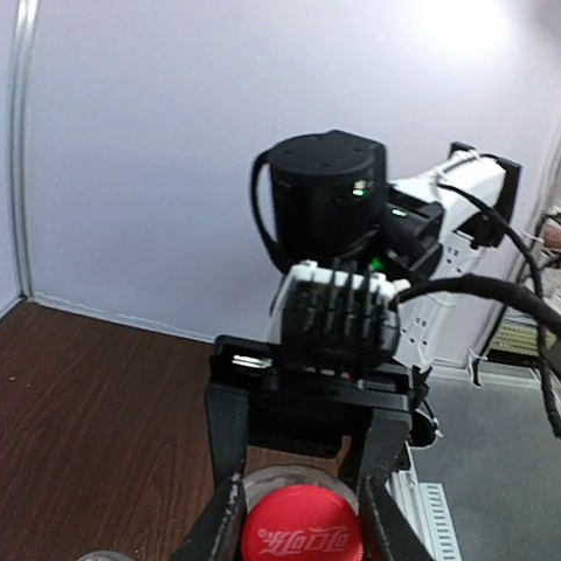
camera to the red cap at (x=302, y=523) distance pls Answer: Around 3in
